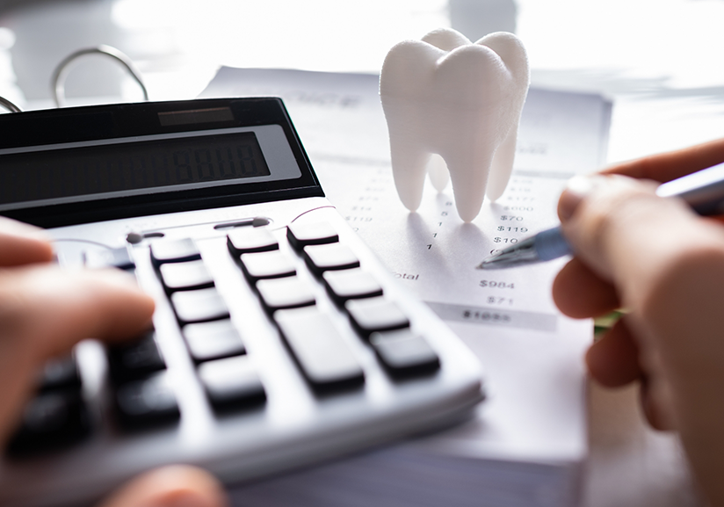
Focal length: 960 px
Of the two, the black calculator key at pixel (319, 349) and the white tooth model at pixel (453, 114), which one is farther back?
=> the white tooth model
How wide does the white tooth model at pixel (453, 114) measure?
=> approx. 4.1 cm
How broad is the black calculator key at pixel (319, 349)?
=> approx. 1.2 cm
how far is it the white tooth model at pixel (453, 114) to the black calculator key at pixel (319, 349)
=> approx. 9.8 cm
